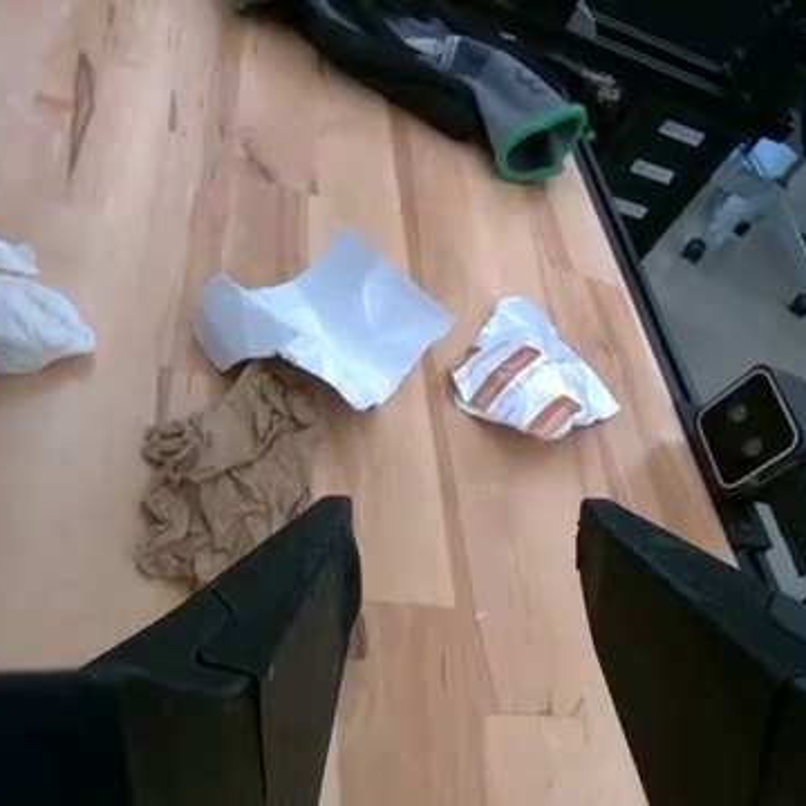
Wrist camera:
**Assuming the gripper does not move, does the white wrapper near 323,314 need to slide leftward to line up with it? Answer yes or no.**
no

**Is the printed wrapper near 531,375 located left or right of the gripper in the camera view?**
right

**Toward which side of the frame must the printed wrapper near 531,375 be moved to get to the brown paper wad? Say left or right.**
left

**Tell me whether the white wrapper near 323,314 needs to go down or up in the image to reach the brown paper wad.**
down

